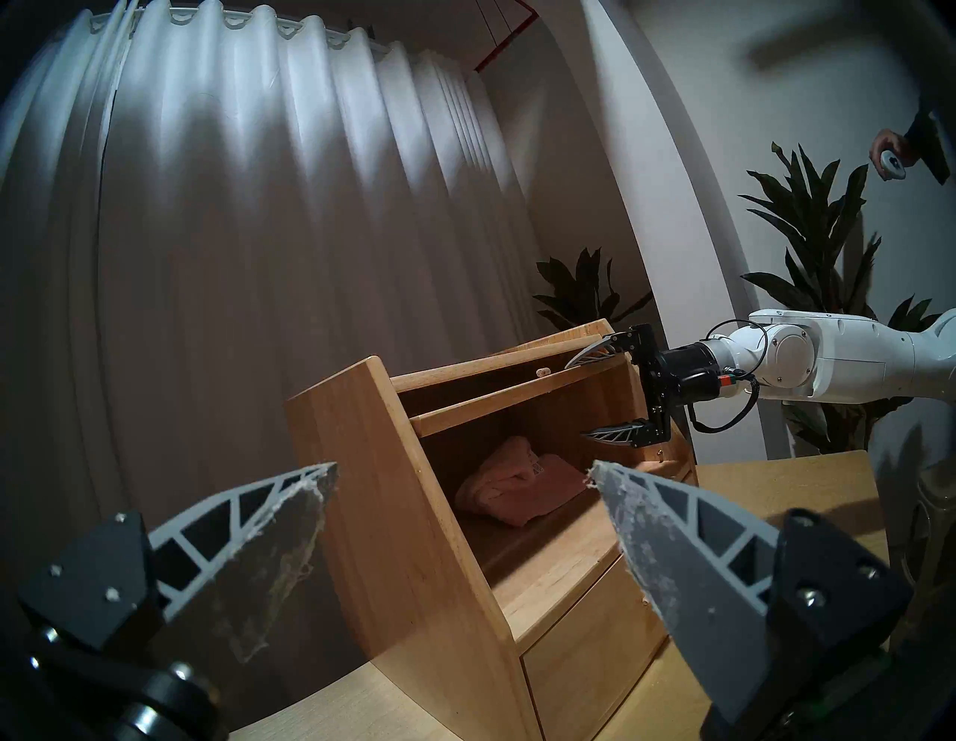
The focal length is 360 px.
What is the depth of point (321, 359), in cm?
115.8
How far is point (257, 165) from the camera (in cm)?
114.2
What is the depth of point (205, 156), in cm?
102.4
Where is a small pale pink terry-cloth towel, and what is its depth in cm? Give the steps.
Position in the image: (516, 487)
Opposite edges: (488, 458), (544, 514)
Size in the image = √((544 − 488)² + (514 − 458)²) = 79 px
Real size ≈ 10.0 cm
Depth = focal length × real size ÷ size in the image = 360 × 10.0 ÷ 79 = 45.6 cm
